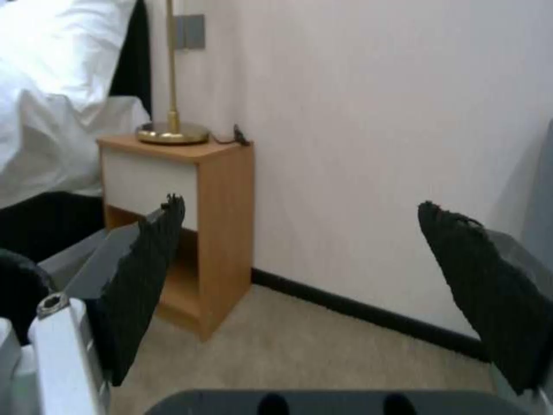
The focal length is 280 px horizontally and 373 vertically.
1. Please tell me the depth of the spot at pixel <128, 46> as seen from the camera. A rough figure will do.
110 cm
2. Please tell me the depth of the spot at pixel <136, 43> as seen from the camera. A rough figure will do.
111 cm
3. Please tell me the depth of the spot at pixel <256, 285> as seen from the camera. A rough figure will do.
113 cm
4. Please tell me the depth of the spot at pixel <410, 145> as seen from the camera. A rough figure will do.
84 cm
